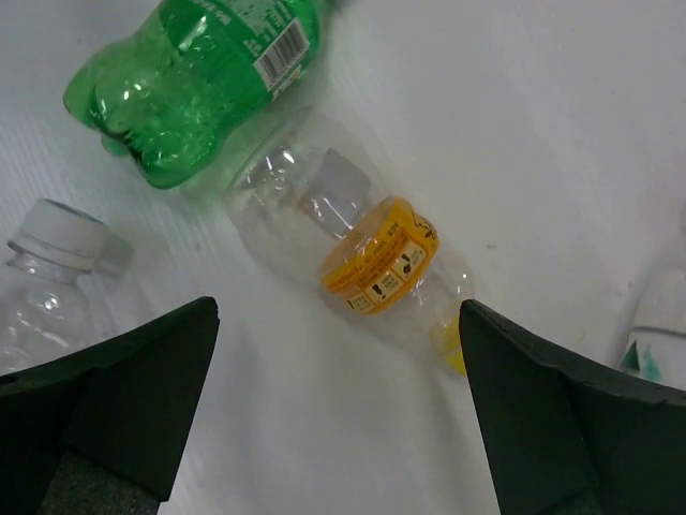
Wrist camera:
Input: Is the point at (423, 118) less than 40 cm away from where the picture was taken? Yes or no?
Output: Yes
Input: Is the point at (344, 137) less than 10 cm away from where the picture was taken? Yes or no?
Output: No
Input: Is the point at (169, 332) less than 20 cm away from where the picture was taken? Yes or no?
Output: Yes
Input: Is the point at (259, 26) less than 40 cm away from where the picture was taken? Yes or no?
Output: Yes
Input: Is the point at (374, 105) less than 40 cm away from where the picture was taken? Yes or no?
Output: Yes
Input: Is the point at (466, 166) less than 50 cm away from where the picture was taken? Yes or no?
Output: Yes
